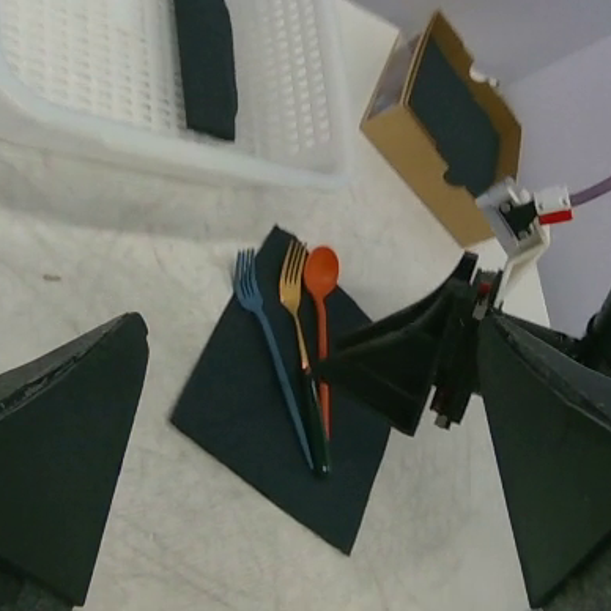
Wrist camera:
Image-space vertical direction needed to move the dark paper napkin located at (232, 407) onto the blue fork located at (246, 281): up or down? Up.
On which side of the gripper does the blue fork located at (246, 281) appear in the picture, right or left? Left.
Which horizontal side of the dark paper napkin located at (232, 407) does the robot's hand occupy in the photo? Right.
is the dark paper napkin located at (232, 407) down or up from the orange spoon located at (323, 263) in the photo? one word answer Down.
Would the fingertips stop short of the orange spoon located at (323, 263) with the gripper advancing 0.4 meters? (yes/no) No.
